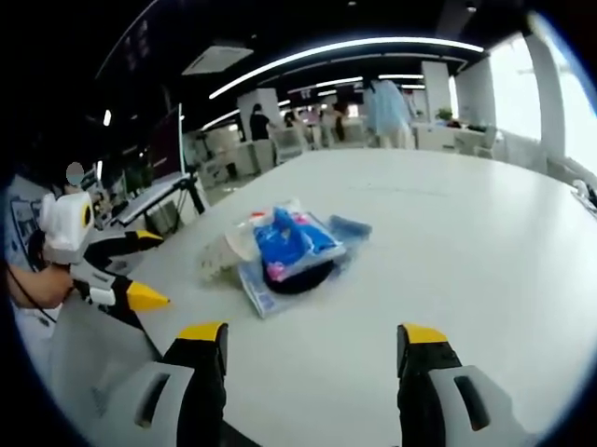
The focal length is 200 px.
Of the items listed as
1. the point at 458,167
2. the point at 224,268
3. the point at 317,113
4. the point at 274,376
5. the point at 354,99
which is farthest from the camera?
the point at 317,113

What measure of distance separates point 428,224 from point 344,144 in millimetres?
2512

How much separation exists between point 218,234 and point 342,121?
252.9cm

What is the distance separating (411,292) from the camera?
0.719ft

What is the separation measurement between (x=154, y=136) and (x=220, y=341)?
2.802ft

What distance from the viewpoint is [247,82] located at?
3.931 m

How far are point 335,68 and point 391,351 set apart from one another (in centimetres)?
592.6

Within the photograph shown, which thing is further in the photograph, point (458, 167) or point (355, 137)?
point (355, 137)

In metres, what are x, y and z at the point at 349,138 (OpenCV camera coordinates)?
(0.568, -1.293, 2.453)

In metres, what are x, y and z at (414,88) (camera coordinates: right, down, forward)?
(2.990, -4.028, 3.827)

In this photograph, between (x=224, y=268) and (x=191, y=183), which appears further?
(x=191, y=183)

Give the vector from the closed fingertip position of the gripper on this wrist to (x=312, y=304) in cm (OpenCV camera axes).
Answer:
(-0.5, 3.7, 11.3)

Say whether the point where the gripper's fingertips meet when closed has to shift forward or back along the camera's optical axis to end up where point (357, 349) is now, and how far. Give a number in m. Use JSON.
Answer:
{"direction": "forward", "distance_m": 0.048}

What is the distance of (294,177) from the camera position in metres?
0.734

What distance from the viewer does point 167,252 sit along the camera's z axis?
43.5 centimetres

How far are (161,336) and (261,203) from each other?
44.6 centimetres

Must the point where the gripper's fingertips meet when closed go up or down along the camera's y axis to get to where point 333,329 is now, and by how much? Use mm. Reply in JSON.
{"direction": "down", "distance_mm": 55}

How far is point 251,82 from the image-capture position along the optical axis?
13.015 ft

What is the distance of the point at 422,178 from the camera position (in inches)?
20.83

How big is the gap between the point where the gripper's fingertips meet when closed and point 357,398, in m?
0.105

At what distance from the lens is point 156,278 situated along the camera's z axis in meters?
0.342

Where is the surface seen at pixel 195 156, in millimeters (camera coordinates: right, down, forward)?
(-2991, -2004, 4349)

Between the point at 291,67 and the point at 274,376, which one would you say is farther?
the point at 291,67

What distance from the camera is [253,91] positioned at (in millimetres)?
4083

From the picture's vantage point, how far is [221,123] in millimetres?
4512

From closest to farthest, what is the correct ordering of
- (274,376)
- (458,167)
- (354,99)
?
(274,376) → (458,167) → (354,99)

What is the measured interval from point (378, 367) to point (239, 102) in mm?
5874
